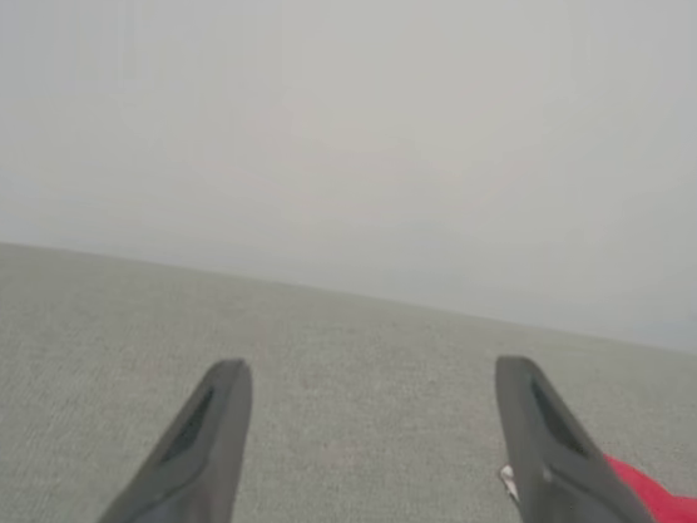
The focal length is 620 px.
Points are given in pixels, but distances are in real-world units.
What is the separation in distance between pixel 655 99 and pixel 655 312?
0.266 meters

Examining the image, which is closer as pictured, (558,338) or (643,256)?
(558,338)

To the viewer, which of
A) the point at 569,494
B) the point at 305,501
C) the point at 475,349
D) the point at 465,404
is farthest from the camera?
the point at 475,349

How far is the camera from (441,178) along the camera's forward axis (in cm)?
65.8

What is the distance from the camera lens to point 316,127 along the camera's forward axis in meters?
0.634

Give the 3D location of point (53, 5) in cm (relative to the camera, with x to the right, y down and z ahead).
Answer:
(-27.2, -23.7, 58.3)

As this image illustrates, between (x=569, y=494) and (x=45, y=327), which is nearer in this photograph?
(x=569, y=494)

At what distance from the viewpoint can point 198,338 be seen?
391mm

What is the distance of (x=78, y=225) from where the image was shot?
0.682 metres

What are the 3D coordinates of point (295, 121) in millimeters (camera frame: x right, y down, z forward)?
(-53, -142, 630)

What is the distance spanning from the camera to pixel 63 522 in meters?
0.256

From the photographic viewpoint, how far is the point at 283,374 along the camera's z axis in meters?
0.367

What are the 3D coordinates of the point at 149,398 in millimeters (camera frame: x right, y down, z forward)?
(-105, 73, 330)

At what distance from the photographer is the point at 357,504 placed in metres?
0.286

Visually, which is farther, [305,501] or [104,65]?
[104,65]

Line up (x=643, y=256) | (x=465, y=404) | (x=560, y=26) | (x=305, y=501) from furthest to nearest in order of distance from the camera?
(x=643, y=256)
(x=560, y=26)
(x=465, y=404)
(x=305, y=501)

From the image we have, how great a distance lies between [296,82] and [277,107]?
0.032 meters

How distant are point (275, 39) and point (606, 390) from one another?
42.9 cm

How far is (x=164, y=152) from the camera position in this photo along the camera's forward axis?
0.645 m

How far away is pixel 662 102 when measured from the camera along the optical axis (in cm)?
62.3

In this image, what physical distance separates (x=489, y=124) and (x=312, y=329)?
0.328 m

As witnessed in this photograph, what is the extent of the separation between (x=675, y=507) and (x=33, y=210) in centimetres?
65.1

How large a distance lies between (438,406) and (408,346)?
0.070m
